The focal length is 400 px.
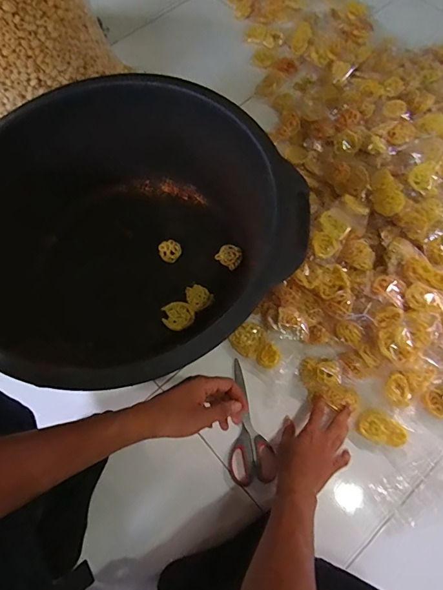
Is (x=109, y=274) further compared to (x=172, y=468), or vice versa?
(x=109, y=274)

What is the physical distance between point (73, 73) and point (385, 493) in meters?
0.921

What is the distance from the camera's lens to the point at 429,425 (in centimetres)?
67.2

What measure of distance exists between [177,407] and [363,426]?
35.8 centimetres

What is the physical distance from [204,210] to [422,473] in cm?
60.1

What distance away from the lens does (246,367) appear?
70.2 centimetres

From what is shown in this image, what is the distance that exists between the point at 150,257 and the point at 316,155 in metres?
0.398

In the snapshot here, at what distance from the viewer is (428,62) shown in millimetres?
880

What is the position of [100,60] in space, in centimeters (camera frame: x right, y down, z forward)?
(-24.7, -47.8, 81.1)

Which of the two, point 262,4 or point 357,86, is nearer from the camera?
point 357,86

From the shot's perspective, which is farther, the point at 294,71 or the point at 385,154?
the point at 294,71

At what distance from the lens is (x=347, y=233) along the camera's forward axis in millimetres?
724

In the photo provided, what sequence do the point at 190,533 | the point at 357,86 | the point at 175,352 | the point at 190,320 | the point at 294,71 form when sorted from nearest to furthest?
1. the point at 175,352
2. the point at 190,533
3. the point at 190,320
4. the point at 357,86
5. the point at 294,71

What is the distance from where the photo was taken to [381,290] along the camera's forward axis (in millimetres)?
663

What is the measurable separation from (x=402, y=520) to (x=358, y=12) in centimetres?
115.0

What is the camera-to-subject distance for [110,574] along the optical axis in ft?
1.938

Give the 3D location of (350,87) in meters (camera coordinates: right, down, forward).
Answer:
(0.281, -0.453, 0.869)

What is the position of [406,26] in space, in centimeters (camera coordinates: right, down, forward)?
(50.1, -72.8, 107.8)

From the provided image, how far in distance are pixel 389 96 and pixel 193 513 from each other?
2.892 feet

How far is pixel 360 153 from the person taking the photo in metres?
0.782

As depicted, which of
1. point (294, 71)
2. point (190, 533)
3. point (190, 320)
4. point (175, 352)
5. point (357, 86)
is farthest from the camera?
point (294, 71)

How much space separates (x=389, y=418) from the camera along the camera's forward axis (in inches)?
25.87

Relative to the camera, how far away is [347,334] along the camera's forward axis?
697mm
